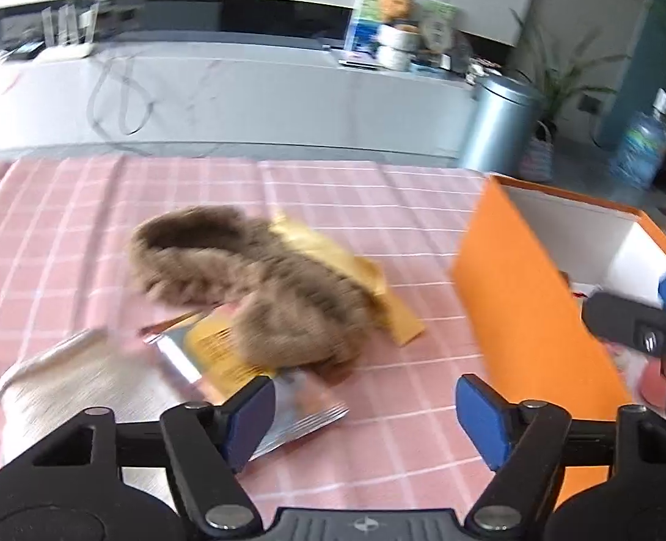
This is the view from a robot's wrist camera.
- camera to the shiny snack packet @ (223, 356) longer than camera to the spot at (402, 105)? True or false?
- false
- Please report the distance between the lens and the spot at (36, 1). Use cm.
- 119.3 centimetres
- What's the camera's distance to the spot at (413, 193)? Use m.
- 0.584 metres
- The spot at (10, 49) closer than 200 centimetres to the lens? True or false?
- true
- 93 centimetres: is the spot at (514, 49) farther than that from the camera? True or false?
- true
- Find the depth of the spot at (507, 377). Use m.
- 0.332 metres
